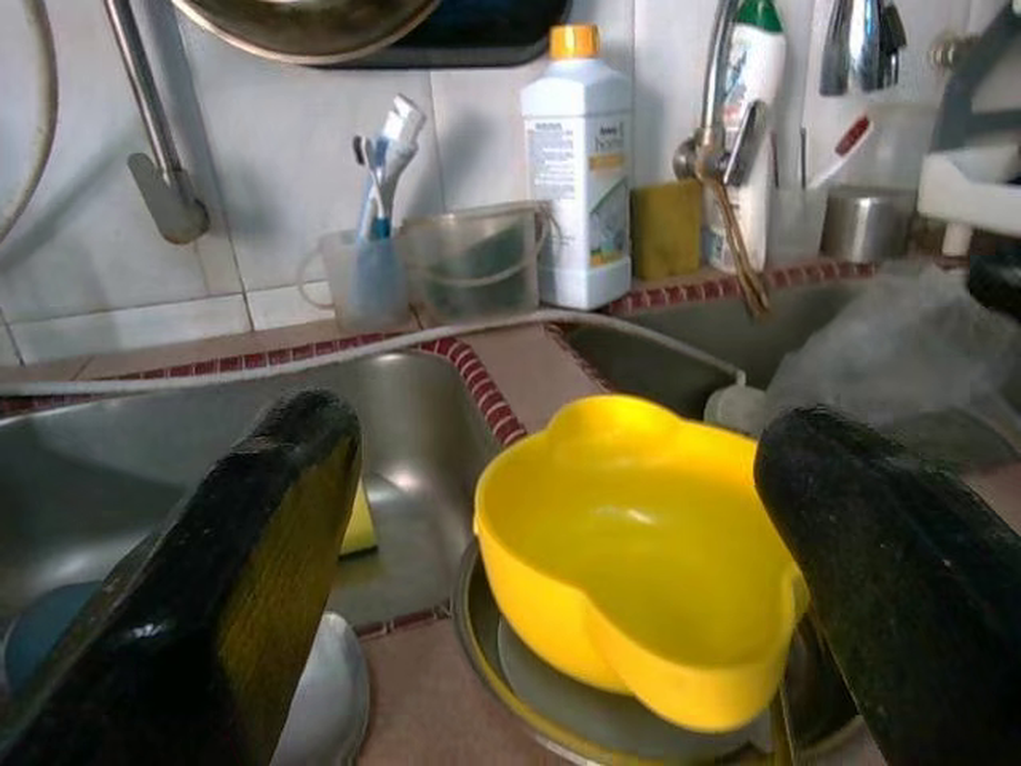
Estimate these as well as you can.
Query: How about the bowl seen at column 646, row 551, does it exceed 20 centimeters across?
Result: no
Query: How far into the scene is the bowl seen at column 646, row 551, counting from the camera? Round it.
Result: Somewhere near 24 centimeters.
